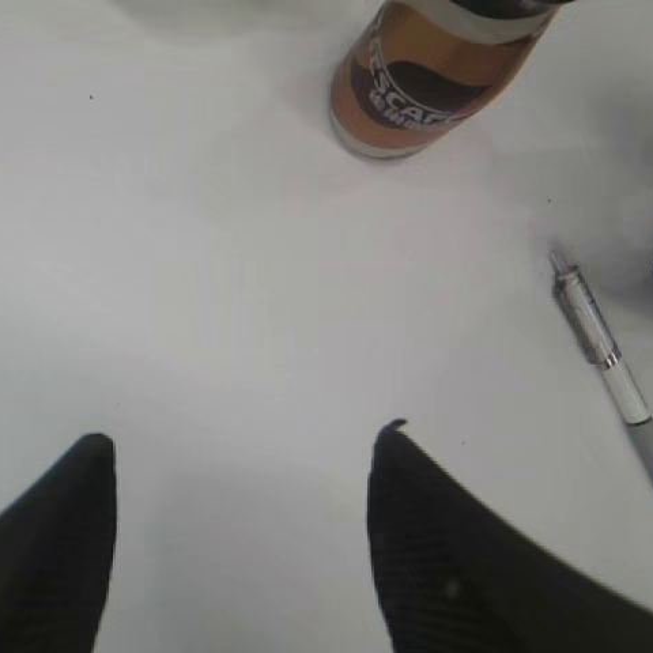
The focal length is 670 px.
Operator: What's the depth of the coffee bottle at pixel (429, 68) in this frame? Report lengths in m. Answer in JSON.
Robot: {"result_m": 0.246}
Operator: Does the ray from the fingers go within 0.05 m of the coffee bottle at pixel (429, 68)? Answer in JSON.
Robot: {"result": false}
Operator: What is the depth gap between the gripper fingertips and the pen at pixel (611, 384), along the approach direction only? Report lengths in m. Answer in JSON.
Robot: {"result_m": 0.201}
